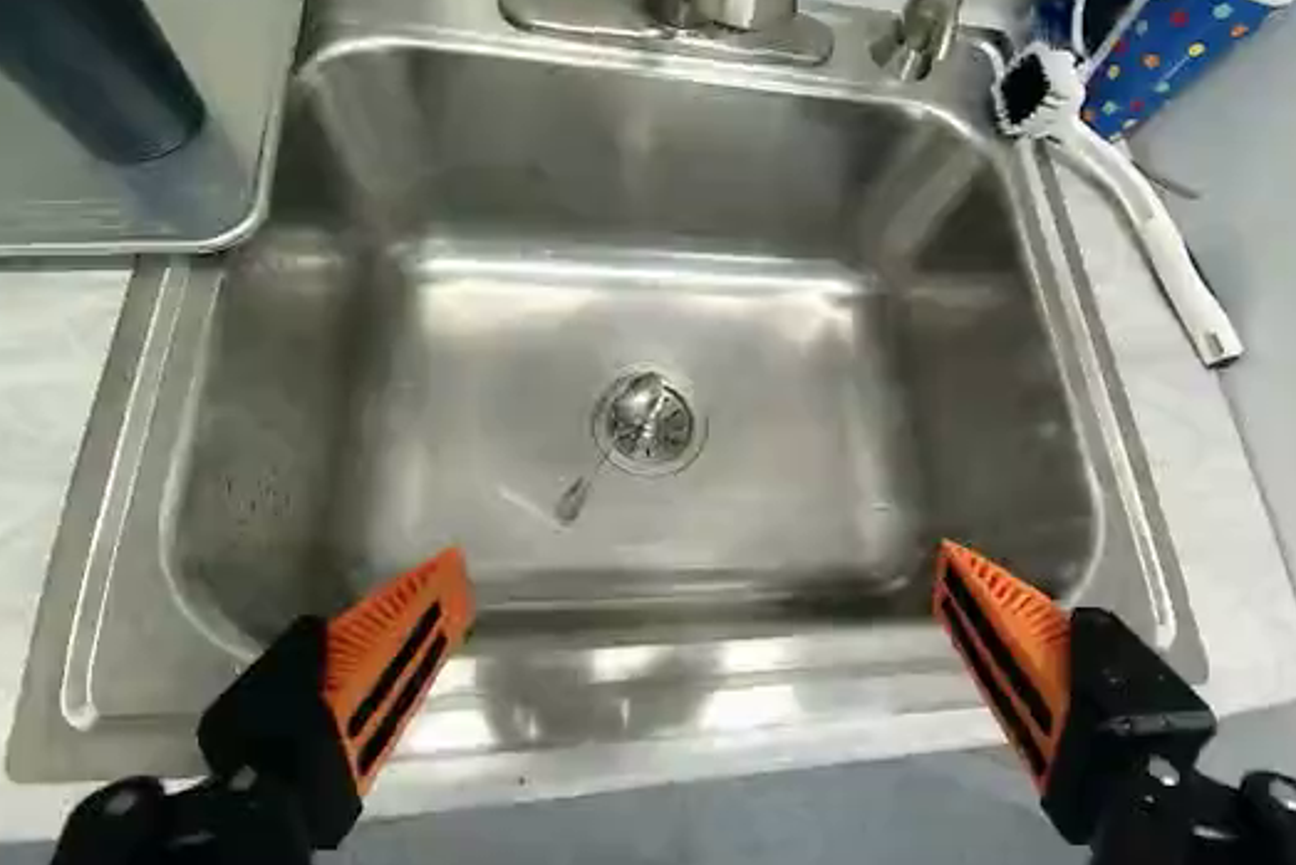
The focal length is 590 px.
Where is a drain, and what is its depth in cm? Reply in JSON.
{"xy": [655, 442], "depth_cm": 57.3}
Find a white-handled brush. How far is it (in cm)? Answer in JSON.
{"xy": [1039, 90], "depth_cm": 45.5}
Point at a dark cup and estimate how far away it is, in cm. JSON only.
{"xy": [55, 13], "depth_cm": 25.6}
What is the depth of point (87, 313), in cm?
31.1
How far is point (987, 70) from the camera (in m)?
0.51
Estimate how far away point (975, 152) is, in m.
0.49
